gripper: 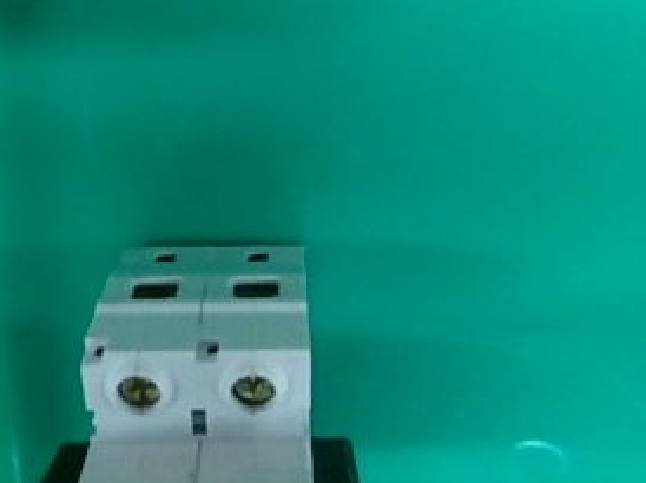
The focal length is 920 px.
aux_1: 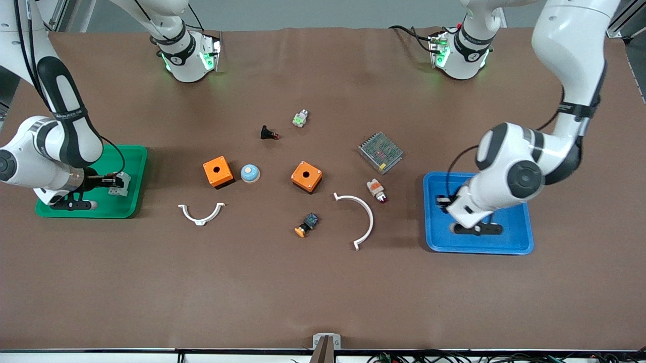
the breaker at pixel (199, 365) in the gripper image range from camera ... 14.7 centimeters.
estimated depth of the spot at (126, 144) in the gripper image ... 17.4 centimeters.
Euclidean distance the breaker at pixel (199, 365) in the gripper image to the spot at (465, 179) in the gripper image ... 6.5 centimeters.
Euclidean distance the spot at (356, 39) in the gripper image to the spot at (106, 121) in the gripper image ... 5.0 centimeters.
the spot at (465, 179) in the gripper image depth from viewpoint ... 17.9 centimeters.
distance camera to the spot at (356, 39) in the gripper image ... 16.6 centimeters.
